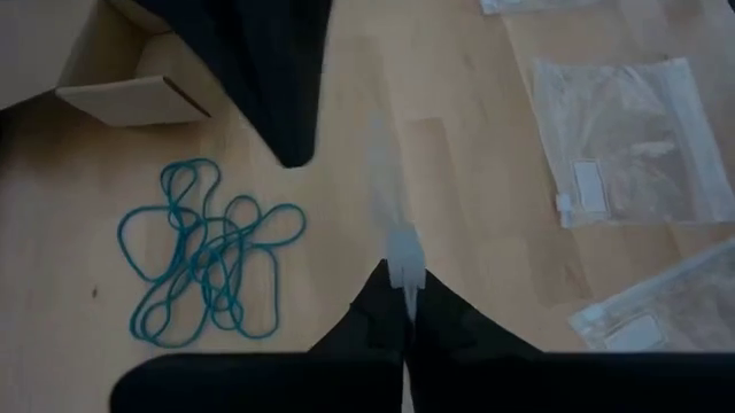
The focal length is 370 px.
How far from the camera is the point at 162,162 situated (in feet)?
1.038

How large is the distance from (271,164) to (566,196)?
253mm

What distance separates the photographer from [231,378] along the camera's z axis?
35mm

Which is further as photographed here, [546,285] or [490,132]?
[490,132]

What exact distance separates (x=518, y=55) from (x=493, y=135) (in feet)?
0.312

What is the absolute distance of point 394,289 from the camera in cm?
8.4

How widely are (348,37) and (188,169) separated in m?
0.195

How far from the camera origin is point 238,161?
31.8 cm

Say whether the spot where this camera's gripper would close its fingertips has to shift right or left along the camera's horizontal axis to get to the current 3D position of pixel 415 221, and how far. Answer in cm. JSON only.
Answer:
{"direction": "right", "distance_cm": 2.7}

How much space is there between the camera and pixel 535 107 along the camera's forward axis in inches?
13.45

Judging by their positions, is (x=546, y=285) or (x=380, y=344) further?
(x=546, y=285)

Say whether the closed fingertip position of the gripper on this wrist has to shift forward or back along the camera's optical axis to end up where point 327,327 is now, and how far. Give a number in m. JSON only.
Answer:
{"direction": "forward", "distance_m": 0.169}

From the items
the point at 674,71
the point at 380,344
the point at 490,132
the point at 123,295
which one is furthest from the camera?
the point at 674,71

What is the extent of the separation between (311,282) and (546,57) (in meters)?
0.307

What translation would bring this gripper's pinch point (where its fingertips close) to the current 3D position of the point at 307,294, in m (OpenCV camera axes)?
(-0.058, 0.046, 0.176)

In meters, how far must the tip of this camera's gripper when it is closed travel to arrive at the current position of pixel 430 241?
0.195

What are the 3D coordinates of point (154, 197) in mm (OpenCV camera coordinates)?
(-179, -10, 306)

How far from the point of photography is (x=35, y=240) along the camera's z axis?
293 millimetres

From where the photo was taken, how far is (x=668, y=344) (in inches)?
11.00

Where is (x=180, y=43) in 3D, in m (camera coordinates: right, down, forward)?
(-0.181, -0.160, 0.353)

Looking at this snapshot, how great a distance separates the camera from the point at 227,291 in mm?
282

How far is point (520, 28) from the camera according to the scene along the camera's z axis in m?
0.370

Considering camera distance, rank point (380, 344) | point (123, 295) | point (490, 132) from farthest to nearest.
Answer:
1. point (490, 132)
2. point (123, 295)
3. point (380, 344)

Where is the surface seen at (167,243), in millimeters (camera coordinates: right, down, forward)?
(-162, 27, 295)

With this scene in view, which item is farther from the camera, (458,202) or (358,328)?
(458,202)

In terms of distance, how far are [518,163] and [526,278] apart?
0.327 ft

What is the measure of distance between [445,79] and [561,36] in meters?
0.132
